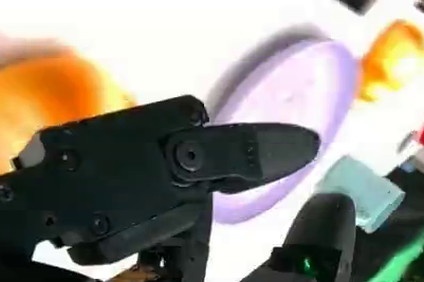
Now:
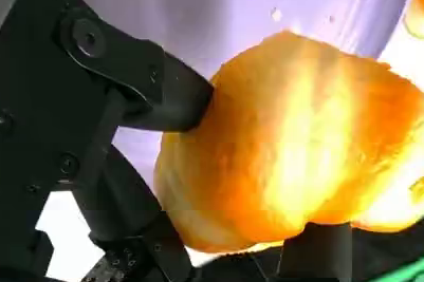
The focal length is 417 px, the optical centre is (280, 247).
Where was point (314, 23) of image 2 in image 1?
[305, 111]
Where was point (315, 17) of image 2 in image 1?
[306, 108]
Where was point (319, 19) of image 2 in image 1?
[308, 109]
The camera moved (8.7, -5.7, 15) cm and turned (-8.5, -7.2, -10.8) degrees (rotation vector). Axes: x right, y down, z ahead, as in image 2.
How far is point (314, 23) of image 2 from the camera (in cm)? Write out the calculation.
Same point in image 1: (305, 111)
Lens distortion: small
Corrected for the turn = (305, 111) rotated by (8.5, 7.2, 10.8) degrees = (395, 48)
Disparity in x = 395 - 314 = 81 px
Pixels from centre = 395 - 280 = 115 px
Depth = (focal length · move right - pixels from centre · move ahead) / disparity = (417 · 8.7 - 115 · 15) / 81 = (3627.9 - 1725) / 81 = 1902.9 / 81 = 23.5 cm
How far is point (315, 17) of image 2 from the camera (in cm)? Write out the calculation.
Same point in image 1: (306, 108)
Lens distortion: small
Corrected for the turn = (306, 108) rotated by (8.5, 7.2, 10.8) degrees = (397, 45)
Disparity in x = 397 - 315 = 82 px
Pixels from centre = 397 - 280 = 117 px
Depth = (focal length · move right - pixels from centre · move ahead) / disparity = (417 · 8.7 - 117 · 15) / 82 = (3627.9 - 1755) / 82 = 1872.9 / 82 = 22.8 cm
